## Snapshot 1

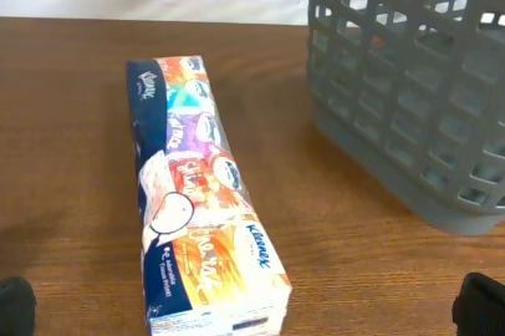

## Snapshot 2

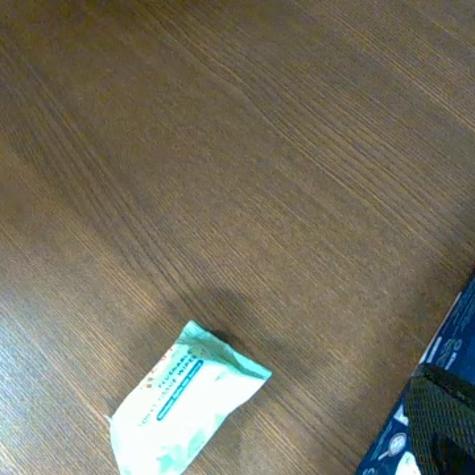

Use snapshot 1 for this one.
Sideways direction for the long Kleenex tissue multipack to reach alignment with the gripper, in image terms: right.
